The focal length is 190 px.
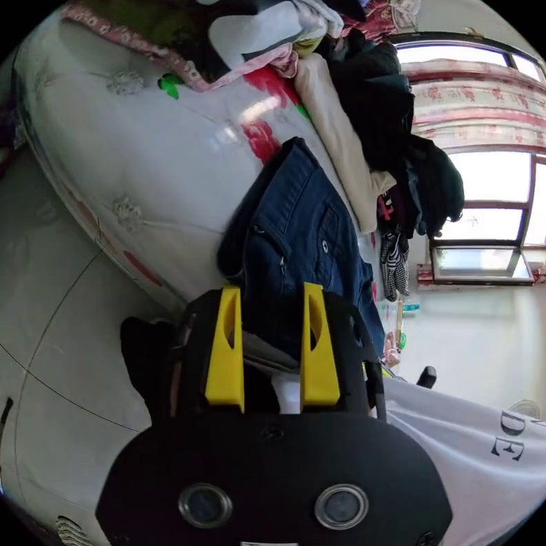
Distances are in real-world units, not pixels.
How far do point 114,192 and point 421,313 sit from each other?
274.1 centimetres

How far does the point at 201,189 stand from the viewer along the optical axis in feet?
0.464

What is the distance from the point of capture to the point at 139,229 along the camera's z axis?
12.3 centimetres

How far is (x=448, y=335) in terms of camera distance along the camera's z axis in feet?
5.135

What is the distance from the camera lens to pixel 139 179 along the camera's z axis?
110 millimetres

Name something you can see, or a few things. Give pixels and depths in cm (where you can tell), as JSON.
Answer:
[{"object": "dark blue jeans", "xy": [303, 222]}, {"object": "white flowered cover", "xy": [172, 146], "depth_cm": 12.0}, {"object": "window", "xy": [495, 208]}]

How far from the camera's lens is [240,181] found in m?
0.172

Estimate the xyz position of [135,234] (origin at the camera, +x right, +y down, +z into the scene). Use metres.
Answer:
(-0.105, -0.031, 0.125)

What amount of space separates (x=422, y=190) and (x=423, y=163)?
0.096m

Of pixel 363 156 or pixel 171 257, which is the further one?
pixel 363 156

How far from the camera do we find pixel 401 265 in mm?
768

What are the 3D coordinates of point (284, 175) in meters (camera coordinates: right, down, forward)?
(0.011, -0.100, 0.185)

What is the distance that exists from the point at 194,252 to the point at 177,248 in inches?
0.55

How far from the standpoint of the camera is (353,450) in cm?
3.7

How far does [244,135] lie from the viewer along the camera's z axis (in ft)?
0.583

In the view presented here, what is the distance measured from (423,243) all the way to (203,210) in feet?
7.888

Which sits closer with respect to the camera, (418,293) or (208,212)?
(208,212)

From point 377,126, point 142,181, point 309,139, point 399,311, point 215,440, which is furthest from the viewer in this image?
point 399,311
